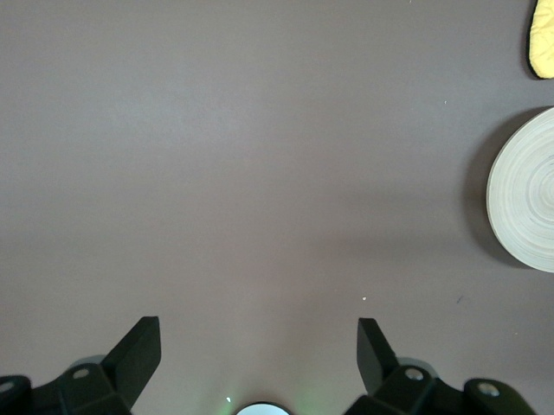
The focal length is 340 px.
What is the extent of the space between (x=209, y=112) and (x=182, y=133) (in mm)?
63

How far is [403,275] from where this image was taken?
2.142 ft

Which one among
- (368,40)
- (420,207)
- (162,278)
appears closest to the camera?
(368,40)

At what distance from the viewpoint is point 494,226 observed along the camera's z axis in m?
0.610

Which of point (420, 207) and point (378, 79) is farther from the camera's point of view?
point (420, 207)

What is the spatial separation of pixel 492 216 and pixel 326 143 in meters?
0.331

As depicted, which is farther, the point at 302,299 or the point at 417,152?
the point at 302,299

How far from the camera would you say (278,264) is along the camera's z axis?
65.6 cm

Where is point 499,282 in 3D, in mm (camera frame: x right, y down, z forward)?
(429, 139, 651)

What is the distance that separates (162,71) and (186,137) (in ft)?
0.405

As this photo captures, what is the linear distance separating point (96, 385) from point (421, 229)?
62.5 cm

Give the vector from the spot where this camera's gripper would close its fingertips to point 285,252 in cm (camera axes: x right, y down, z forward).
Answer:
(2.1, 1.8, 48.6)

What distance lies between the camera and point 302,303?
26.35 inches

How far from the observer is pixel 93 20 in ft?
1.919

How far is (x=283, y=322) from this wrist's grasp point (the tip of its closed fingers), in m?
0.538

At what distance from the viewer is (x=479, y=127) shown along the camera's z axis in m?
0.599

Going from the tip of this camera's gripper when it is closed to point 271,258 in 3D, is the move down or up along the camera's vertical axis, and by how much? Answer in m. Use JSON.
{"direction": "down", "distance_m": 0.031}

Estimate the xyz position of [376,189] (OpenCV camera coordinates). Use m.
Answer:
(0.179, -0.040, 0.623)

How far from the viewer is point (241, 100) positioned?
602mm

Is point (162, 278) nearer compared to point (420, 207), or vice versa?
point (420, 207)

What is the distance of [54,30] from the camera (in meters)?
0.590

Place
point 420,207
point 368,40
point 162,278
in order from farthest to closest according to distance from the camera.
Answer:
point 162,278, point 420,207, point 368,40

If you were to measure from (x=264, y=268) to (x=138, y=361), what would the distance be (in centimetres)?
53.2

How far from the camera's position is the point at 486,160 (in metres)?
0.610

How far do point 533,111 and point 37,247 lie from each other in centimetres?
97.2

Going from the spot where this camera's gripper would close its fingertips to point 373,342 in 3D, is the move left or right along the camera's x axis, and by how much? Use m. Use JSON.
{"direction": "right", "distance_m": 0.045}

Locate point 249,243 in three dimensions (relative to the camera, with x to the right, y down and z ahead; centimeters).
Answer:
(-5.8, 6.2, 64.9)
